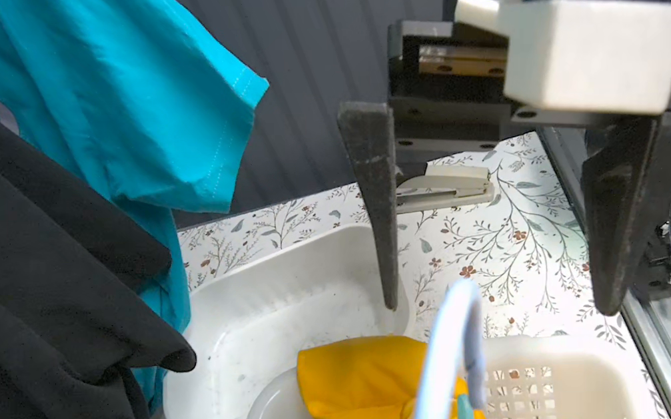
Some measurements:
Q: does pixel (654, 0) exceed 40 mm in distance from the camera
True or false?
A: True
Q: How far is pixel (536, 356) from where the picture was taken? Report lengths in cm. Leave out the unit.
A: 26.6
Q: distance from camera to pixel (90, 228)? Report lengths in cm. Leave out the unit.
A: 34.2
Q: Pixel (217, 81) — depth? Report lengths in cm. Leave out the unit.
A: 30.8
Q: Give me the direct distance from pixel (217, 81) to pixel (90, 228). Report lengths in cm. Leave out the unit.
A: 13.2
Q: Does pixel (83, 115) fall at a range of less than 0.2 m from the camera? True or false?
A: False
